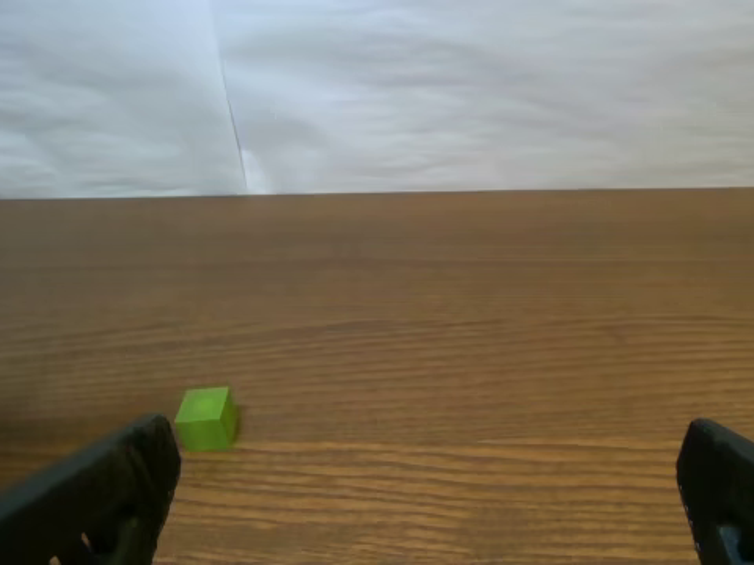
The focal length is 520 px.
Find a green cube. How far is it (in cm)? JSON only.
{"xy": [209, 413], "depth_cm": 29.8}
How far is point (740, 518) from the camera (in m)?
0.080
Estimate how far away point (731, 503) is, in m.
0.082
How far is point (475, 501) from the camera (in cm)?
27.7
